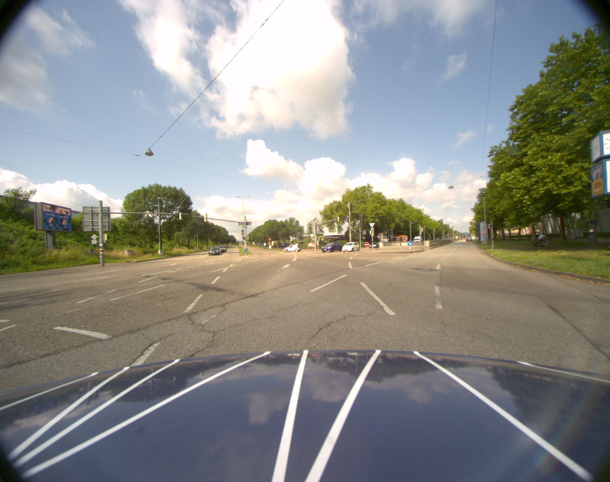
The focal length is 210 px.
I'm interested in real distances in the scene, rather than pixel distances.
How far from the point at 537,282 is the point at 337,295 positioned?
823 centimetres

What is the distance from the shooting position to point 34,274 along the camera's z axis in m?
16.2

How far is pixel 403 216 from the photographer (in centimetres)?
7966

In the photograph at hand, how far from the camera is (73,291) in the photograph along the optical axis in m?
8.21

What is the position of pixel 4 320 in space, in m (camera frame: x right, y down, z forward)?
(-6.91, 1.76, 4.90)

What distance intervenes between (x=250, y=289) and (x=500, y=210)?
50.2 m

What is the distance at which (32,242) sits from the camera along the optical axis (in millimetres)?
21352

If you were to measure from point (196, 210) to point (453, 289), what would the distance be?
6597 centimetres

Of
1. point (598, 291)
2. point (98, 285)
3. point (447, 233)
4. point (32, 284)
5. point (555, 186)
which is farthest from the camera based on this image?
point (447, 233)

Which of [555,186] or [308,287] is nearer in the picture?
[308,287]

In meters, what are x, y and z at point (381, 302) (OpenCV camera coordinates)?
(1.97, 1.54, 5.58)

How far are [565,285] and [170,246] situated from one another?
66.1 meters

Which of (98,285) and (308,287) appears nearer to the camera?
(308,287)

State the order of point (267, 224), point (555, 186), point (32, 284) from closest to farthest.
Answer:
1. point (32, 284)
2. point (555, 186)
3. point (267, 224)

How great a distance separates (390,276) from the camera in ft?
30.8

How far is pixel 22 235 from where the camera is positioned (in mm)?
22122

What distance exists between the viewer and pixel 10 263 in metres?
16.8

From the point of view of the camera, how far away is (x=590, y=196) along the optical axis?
14.3 meters

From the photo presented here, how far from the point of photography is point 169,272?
13295 mm

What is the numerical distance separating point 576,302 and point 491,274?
487 cm

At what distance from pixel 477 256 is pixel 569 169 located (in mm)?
9879

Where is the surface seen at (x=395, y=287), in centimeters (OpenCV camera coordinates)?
(303, 149, 732)

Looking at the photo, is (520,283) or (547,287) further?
(520,283)
